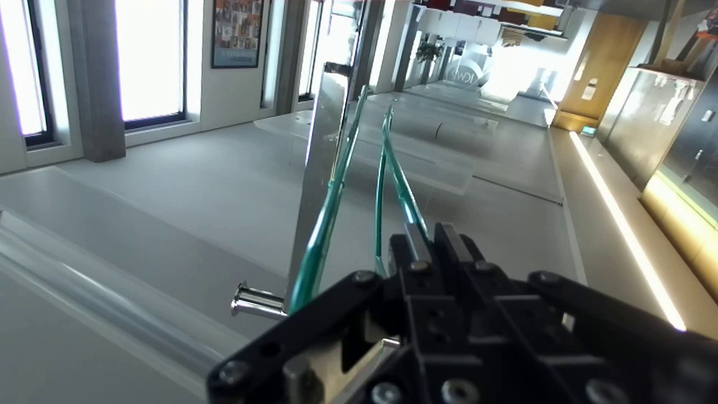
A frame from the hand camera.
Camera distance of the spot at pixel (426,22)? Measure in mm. Depth: 6746 millimeters.
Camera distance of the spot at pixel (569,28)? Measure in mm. Depth: 7061 millimeters.
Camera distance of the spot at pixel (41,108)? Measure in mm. Depth: 3290 millimeters.
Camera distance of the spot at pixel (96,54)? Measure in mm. Depth: 3119 millimeters.
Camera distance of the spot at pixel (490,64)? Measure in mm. Depth: 6939 millimeters.
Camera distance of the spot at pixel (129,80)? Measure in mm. Depth: 3940 millimeters.
